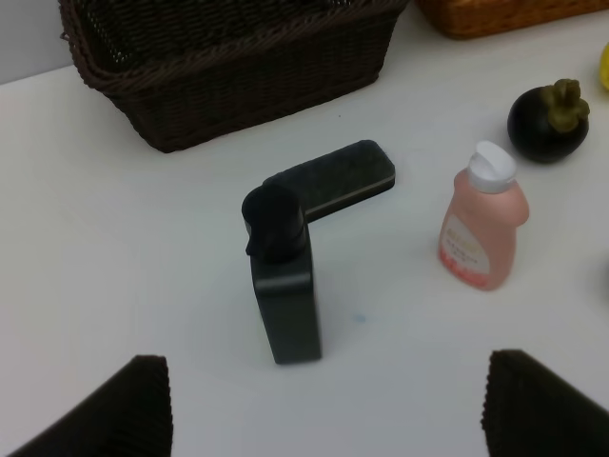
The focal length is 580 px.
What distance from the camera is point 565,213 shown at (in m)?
0.425

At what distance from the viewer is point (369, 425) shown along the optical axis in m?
0.331

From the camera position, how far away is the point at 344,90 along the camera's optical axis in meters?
0.536

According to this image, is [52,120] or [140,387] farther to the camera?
[52,120]

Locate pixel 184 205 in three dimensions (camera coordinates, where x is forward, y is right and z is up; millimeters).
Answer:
(466, -101, 22)

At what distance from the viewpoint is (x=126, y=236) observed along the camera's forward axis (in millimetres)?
449

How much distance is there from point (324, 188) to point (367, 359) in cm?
14.0

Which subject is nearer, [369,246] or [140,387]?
[140,387]

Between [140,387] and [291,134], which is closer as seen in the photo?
[140,387]

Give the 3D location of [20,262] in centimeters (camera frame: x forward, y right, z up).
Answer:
(44.0, -21.8, -2.3)

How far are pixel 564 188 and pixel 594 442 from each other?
395mm

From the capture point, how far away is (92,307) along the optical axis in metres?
0.406

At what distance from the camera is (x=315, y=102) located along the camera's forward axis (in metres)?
0.531

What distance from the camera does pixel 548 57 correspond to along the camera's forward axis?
1.826ft

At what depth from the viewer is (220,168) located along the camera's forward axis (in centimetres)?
49.1

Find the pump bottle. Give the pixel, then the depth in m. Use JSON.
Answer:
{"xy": [284, 285], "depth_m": 0.274}

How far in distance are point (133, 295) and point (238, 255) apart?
0.078 metres

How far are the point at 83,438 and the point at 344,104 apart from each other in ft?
1.556
